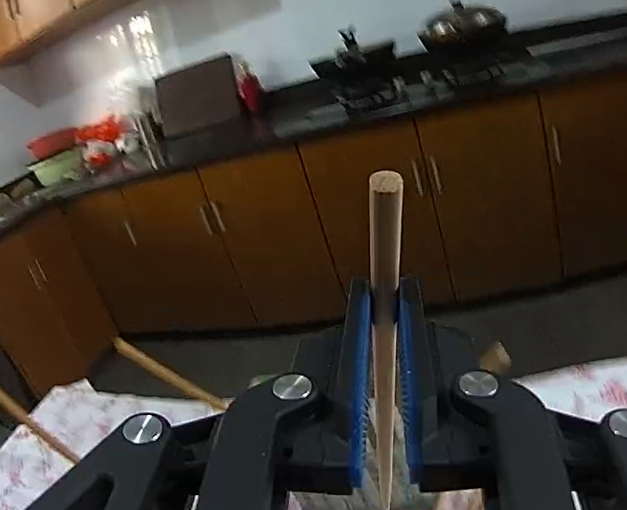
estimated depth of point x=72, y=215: 1.91 m
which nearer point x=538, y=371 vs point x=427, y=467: point x=427, y=467
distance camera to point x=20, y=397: 1.62 m
